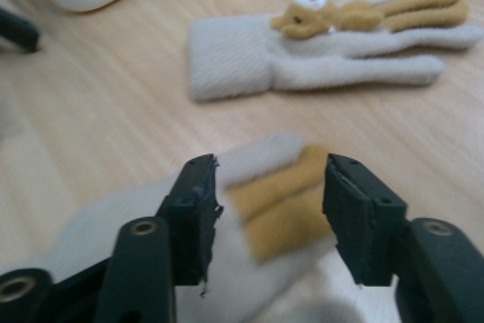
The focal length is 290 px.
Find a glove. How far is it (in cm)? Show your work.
Pixel: (249, 61)
Edges: (189, 60), (480, 39)
Size in pixels = √((480 - 189)² + (60 - 39)²) = 292 px
Real size ≈ 20.3 cm
Distance from the camera = focal length · real size / size in pixels = 290 · 20.3 / 292 = 20.2 cm
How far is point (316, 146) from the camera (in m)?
0.170
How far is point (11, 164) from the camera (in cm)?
18.5
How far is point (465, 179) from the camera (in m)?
0.153
